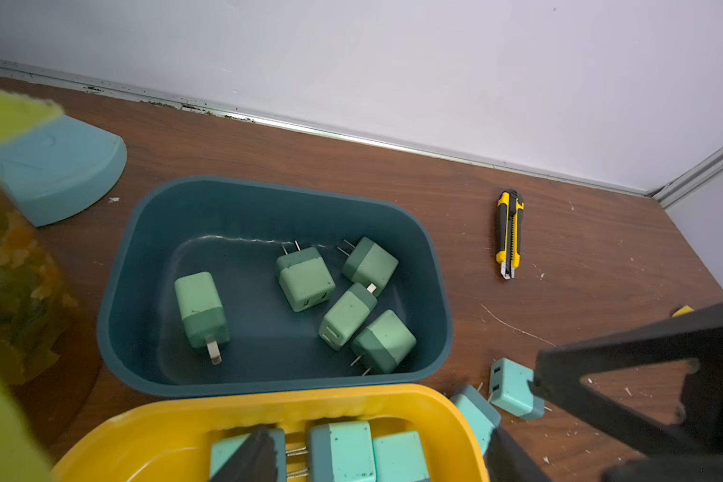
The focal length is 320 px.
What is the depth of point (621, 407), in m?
0.115
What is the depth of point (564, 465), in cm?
30.9
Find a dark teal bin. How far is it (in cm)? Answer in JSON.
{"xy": [219, 225], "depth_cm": 30.0}
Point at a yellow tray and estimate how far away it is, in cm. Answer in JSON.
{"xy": [137, 466], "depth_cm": 20.2}
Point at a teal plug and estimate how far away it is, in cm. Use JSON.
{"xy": [305, 279], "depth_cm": 28.6}
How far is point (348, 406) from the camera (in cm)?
22.8
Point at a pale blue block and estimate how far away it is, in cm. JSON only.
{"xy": [512, 397], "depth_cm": 29.8}
